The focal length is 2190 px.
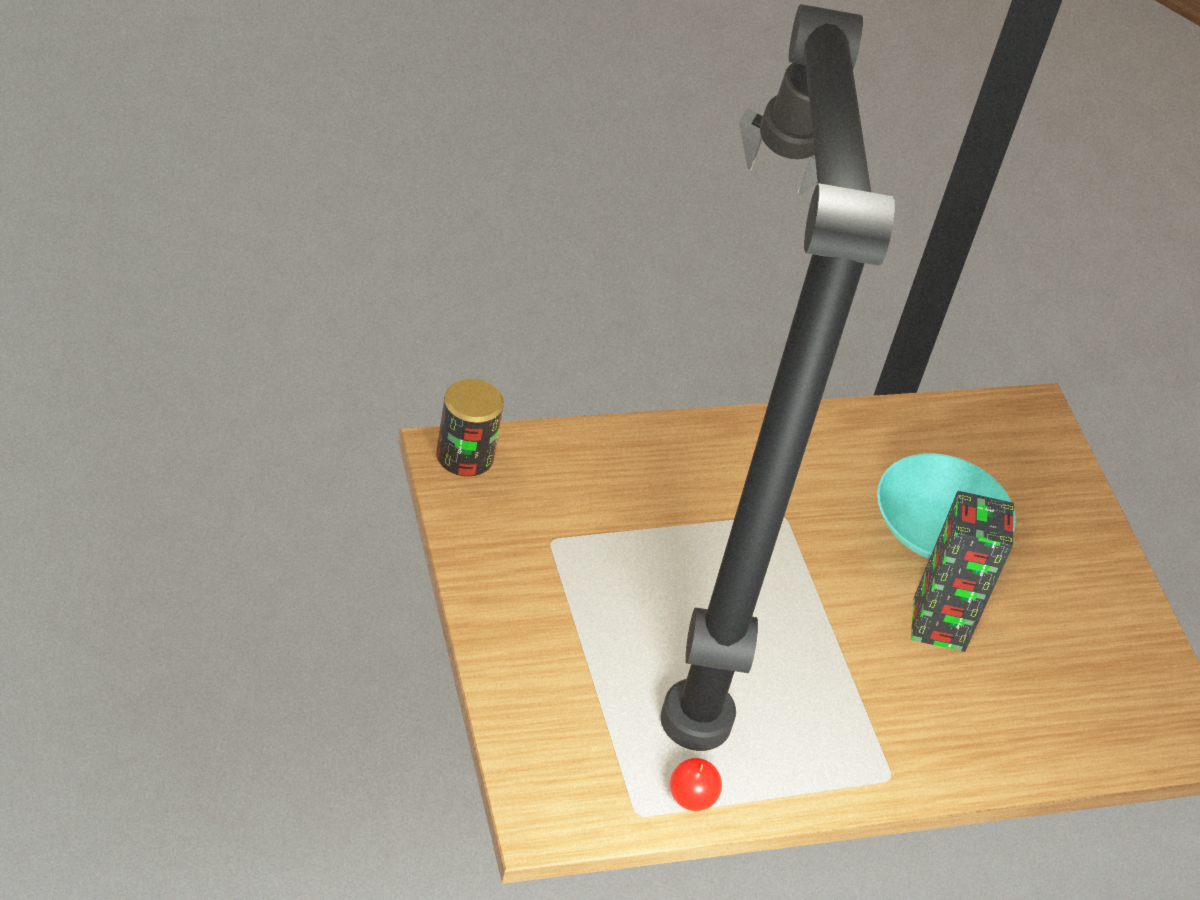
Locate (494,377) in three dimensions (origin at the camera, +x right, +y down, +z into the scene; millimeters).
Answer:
(-202, -139, 4203)

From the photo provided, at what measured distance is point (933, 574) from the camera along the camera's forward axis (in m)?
2.634

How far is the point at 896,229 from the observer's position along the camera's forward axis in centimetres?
468.7

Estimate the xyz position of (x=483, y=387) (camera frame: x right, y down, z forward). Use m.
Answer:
(-0.145, -0.078, 2.722)

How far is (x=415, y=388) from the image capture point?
4151mm

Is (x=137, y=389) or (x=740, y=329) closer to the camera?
(x=137, y=389)

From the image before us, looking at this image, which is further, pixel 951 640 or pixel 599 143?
pixel 599 143

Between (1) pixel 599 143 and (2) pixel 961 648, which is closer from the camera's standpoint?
(2) pixel 961 648

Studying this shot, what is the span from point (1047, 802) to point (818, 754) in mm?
274

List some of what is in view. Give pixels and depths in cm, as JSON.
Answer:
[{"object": "can", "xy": [469, 427], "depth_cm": 269.4}]

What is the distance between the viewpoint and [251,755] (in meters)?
3.540

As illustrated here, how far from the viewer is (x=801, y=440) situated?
2.187 m

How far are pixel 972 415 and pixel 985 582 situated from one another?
1.434 feet

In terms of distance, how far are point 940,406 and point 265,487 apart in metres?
1.427

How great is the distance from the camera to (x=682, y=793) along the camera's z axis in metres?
2.441

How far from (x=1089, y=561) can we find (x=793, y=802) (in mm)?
586

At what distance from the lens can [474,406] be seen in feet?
8.851

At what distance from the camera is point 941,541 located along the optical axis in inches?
103.47
